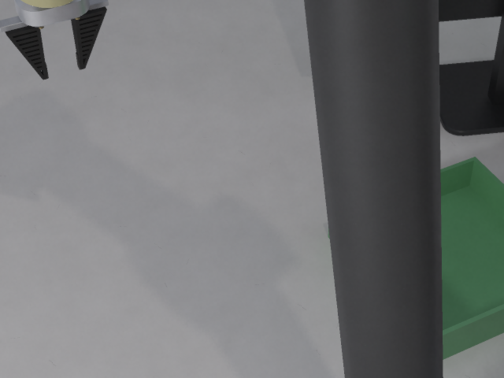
> Given pixel x=284, y=135 and pixel x=468, y=279, return the one closer to the camera.
Pixel x=468, y=279, it seems.
> distance from camera to pixel x=327, y=247? (Unit: cm)
Estimated at 114.3 centimeters.
> please estimate depth for pixel x=353, y=281
(Unit: cm)
The camera is 59.2 centimeters from pixel x=353, y=281.
> From the viewpoint of this shot, is pixel x=331, y=305 under 68 centimeters away? Reply YES or NO.
NO
> What's the distance to pixel x=313, y=138 from the camera position? (Unit: cm)
130.5 centimeters or so.
> What's the range from the camera to pixel x=496, y=87? (Unit: cm)
It's roughly 131.0 centimeters from the lens.
